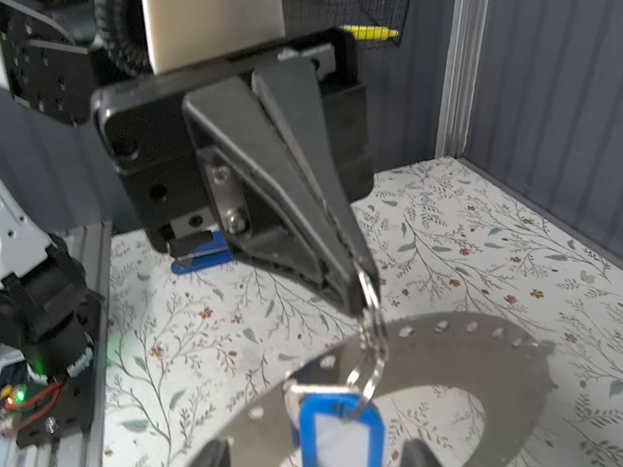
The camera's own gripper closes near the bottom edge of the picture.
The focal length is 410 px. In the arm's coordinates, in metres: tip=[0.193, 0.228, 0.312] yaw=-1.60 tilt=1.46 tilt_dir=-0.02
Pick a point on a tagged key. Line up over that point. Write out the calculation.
Tagged key: at (339, 451)
Spot straight below the gripper: (312, 462)
Error right in the picture ≈ 0.006 m
Error up in the picture ≈ 0.001 m
Picture right, in the arm's axes = (cos(yaw), sin(yaw)) = (cos(-1.60), sin(-1.60)) = (-0.029, -1.000)
Picture up, in the arm's axes = (-sin(yaw), cos(yaw)) = (1.000, -0.029)
Move = error right * picture right + error up * picture up = 0.006 * (-0.029, -1.000) + 0.001 * (1.000, -0.029) = (0.001, -0.006) m
Target = tip + move = (0.193, 0.228) + (0.001, -0.006) = (0.194, 0.222) m
Distance to move = sqrt(0.001^2 + (-0.006)^2) = 0.006 m
Lined up already (within 0.02 m)? 0.006 < 0.02, so yes
